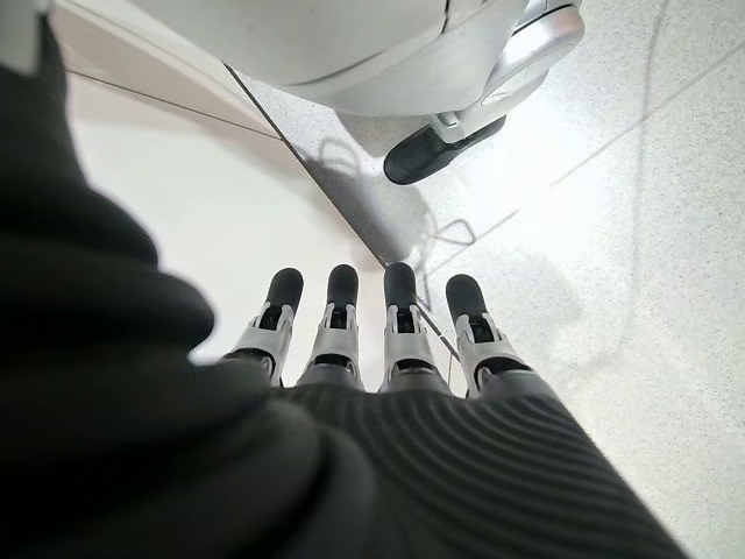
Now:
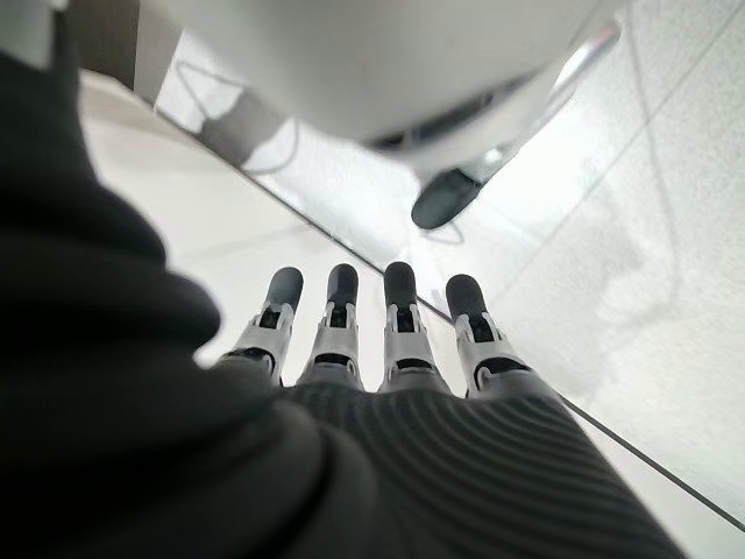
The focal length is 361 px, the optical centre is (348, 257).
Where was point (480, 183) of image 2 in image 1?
[455, 149]
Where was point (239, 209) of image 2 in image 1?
[216, 98]
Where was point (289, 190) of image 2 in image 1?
[279, 110]
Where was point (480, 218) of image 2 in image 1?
[447, 186]
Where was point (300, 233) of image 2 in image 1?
[273, 147]
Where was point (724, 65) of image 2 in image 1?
[710, 96]
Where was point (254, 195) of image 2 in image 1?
[240, 98]
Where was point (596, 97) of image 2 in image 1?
[585, 96]
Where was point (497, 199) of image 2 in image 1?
[467, 172]
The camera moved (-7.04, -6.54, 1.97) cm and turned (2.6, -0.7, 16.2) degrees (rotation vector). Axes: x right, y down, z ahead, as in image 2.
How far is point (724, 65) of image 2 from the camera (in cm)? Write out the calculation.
Same point in image 1: (710, 96)
Lens distortion: too large to triangulate
Depth by eye ≈ 45.1 cm
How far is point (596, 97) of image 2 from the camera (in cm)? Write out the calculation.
Same point in image 1: (585, 96)
Lens distortion: too large to triangulate
Depth by eye ≈ 48.8 cm
